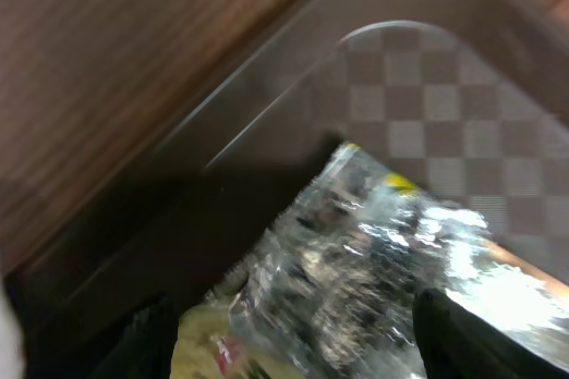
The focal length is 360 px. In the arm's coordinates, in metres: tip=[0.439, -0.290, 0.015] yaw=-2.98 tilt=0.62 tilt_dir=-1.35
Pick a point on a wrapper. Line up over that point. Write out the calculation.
Wrapper: at (359, 258)
Where the gripper would land: (293, 302)
Gap right in the picture ≈ 0.019 m
Gap up in the picture ≈ 0.013 m
Picture right, in the arm's axes = (cos(yaw), sin(yaw)) = (cos(-2.98), sin(-2.98)) = (-0.987, -0.161)
Picture up, in the arm's axes = (-sin(yaw), cos(yaw)) = (0.161, -0.987)
Move = gap right * picture right + gap up * picture up = 0.019 * (-0.987, -0.161) + 0.013 * (0.161, -0.987) = (-0.017, -0.016) m
Target = tip + move = (0.439, -0.290) + (-0.017, -0.016) = (0.422, -0.306) m
Length of the move = sqrt((-0.017)^2 + (-0.016)^2) = 0.023 m
Lined up before the move (within 0.02 m)? 0.023 >= 0.02, so no
